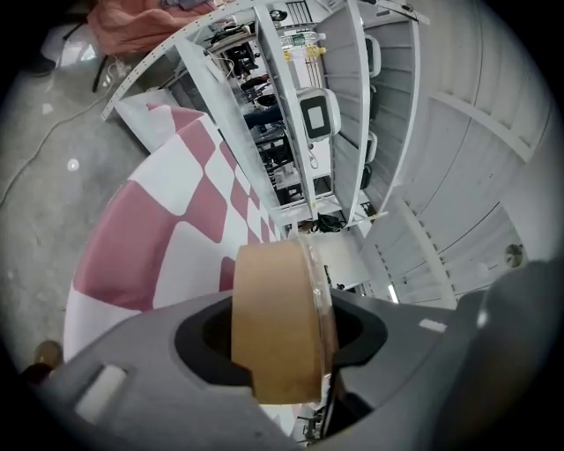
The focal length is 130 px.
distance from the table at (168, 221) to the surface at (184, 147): 0.117 metres
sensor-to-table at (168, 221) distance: 0.119 metres
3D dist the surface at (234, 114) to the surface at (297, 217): 1.650 metres
